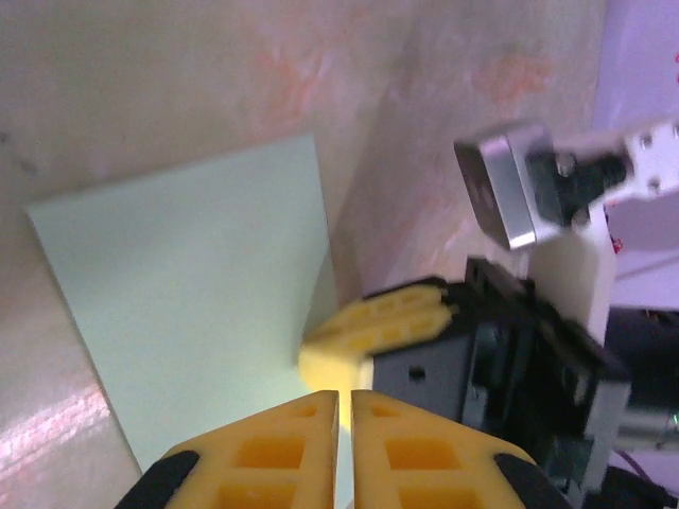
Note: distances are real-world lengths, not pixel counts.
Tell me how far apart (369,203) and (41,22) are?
0.14 metres

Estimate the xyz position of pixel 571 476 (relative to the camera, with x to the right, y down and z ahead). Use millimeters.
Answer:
(71, 69, 127)

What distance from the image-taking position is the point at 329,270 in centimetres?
18.4

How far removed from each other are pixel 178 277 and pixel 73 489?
65 mm

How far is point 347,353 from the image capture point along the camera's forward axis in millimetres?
152

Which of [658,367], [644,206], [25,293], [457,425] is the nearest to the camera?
[457,425]

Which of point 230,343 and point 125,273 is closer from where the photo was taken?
point 125,273

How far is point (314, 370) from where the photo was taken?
165mm

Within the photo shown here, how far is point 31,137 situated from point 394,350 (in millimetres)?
119

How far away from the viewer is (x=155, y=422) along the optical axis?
13.2 cm

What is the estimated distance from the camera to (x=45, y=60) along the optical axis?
95 millimetres

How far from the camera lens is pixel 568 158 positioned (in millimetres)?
128

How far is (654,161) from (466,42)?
15.3 cm

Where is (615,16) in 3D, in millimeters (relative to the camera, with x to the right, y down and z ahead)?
(350, -301, 522)

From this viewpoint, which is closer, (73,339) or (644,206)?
(73,339)

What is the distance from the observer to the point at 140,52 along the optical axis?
4.32 inches

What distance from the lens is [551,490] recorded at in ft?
0.18

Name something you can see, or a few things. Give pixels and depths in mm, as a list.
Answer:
- paper (191, 286): 133 mm
